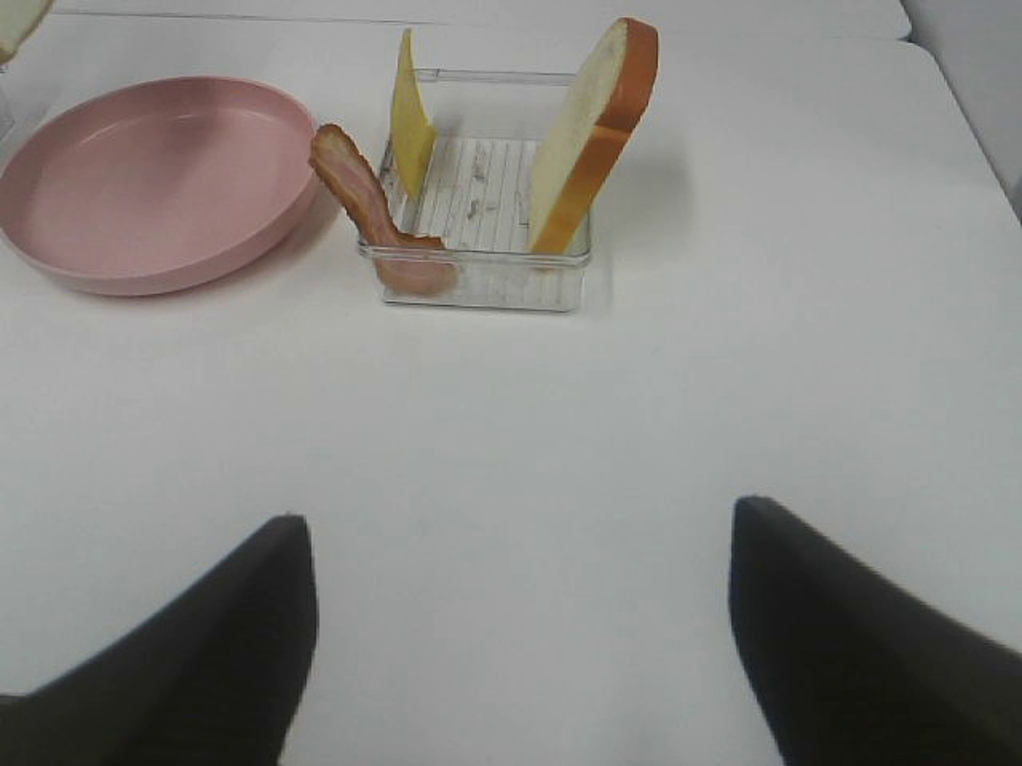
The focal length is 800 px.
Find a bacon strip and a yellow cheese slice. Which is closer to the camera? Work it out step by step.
Bacon strip: at (342, 168), depth ~ 43.6 cm
Yellow cheese slice: at (412, 136), depth ~ 53.9 cm
Depths: 43.6 < 53.9
Answer: bacon strip
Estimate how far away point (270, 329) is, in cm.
47.3
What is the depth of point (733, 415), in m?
0.430
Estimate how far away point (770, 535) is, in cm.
10.4
